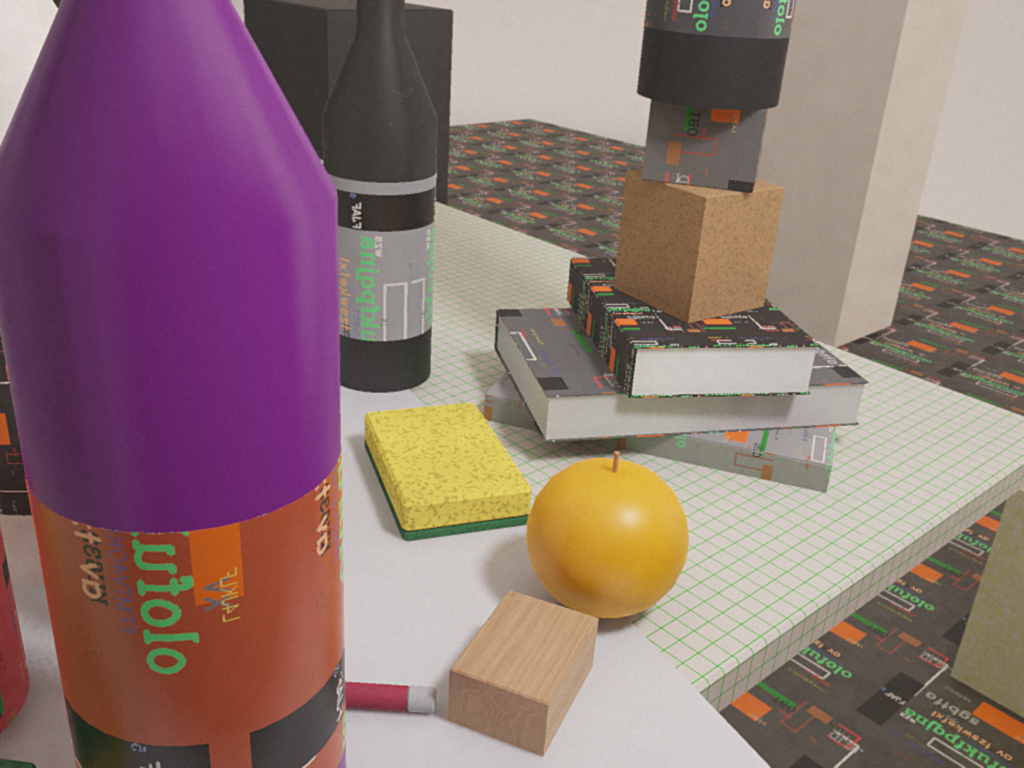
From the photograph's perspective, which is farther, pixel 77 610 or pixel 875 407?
pixel 875 407

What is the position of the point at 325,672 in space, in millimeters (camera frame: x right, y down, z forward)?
(-58, 90, 301)

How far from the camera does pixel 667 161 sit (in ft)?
1.970

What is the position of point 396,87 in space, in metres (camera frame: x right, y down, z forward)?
(-0.073, -0.187, 0.609)

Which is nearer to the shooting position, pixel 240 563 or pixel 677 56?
pixel 240 563

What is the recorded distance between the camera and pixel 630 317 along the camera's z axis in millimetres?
619

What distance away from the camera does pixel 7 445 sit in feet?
1.425

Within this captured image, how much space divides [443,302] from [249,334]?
636 mm

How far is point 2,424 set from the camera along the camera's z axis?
430 millimetres

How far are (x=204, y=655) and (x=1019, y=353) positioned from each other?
3.334 metres

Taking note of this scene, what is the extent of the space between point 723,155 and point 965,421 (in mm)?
287

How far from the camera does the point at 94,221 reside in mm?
213

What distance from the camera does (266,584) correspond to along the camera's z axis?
0.266 m

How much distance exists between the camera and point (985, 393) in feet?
9.198

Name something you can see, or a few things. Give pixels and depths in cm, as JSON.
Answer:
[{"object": "box", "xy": [696, 246], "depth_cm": 59.4}, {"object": "block", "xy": [522, 671], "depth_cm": 39.2}]

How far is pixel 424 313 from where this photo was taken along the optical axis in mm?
680

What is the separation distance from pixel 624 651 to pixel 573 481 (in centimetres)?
8.2

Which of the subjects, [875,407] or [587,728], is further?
[875,407]
